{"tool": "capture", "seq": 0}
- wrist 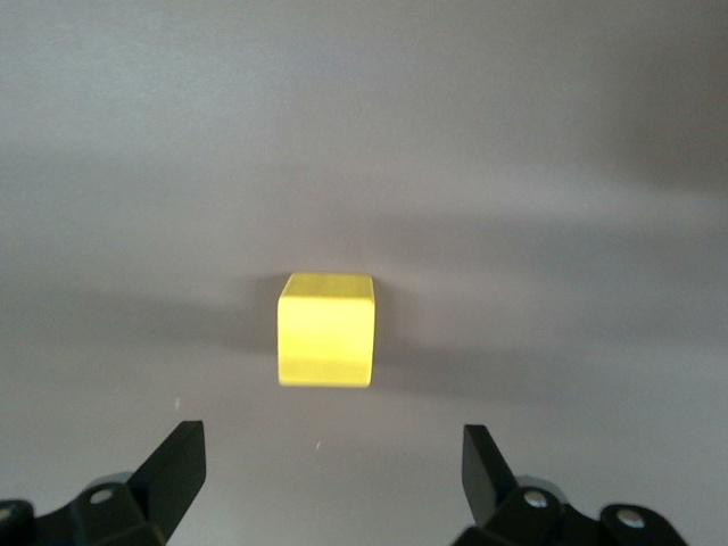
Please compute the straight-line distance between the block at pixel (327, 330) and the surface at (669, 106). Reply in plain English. Just about 23.0 cm.
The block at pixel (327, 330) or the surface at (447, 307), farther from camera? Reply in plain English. The surface at (447, 307) is deeper.
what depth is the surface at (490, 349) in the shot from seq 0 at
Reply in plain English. About 28.7 cm.
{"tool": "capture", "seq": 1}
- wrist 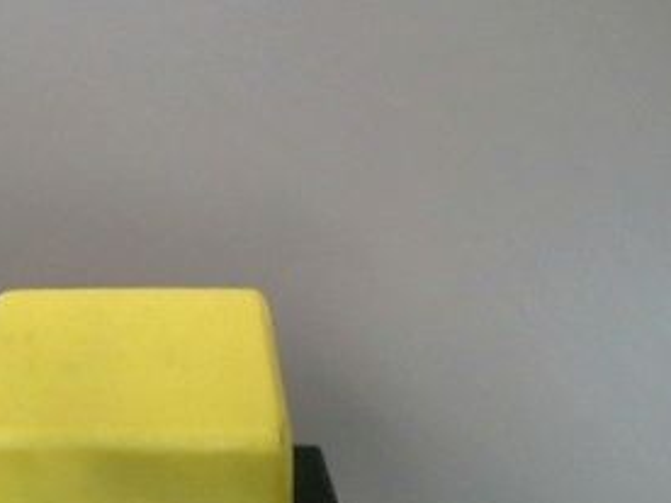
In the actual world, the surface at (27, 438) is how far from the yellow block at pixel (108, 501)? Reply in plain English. 1.4 cm
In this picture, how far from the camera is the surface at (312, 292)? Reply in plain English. Around 33.2 cm.
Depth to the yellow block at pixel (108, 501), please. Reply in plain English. Its depth is about 12.6 cm.
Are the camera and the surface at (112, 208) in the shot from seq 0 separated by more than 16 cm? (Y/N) Y
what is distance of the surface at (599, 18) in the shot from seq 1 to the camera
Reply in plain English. Around 32.7 cm.
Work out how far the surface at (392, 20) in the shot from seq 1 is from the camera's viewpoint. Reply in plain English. That's 31.6 cm.
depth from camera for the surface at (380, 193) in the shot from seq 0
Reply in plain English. Depth: 25.7 cm.
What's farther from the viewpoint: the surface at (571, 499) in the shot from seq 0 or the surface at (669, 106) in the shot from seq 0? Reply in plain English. The surface at (571, 499) in the shot from seq 0 is the farther one.
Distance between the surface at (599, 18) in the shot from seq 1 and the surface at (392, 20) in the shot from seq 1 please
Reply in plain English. That's roughly 7.0 cm.
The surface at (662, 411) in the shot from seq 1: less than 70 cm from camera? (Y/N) Y
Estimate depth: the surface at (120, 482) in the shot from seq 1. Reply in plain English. Maybe 12.5 cm.
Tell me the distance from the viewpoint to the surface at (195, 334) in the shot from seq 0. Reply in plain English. I'd say 27.9 cm.
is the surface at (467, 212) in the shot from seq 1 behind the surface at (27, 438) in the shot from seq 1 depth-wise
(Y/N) Y
